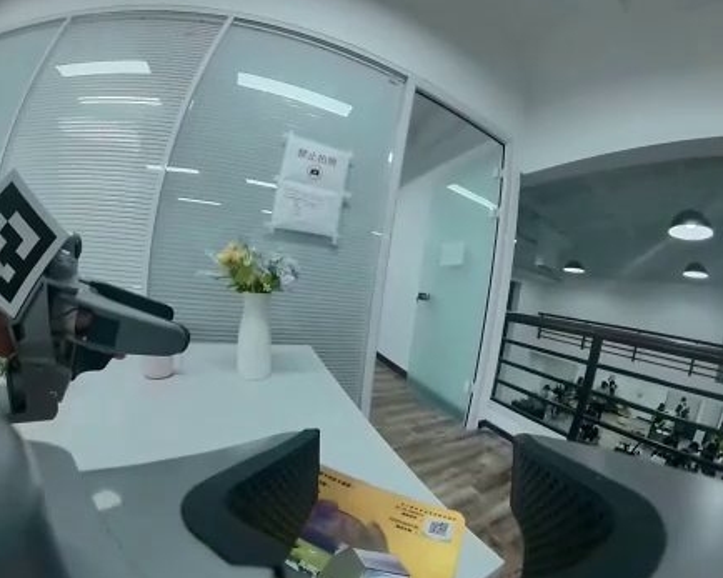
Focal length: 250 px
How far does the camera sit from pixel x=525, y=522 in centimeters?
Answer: 5.0 cm
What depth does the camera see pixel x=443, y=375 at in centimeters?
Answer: 198.1 cm
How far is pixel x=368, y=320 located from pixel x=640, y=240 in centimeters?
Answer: 438.6 cm
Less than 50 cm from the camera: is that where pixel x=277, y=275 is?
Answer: No
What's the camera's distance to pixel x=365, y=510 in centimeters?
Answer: 24.8 cm
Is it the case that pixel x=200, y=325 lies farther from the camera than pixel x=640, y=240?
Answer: No
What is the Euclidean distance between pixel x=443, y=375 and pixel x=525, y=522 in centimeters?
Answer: 214.1 cm
